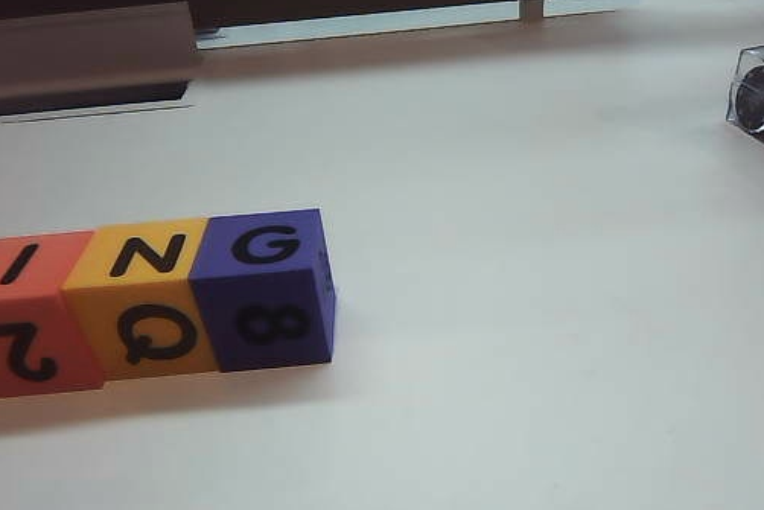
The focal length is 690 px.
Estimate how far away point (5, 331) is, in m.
0.296
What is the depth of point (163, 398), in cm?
31.4
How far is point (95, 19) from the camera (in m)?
0.627
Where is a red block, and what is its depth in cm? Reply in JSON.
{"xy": [3, 311], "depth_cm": 29.0}
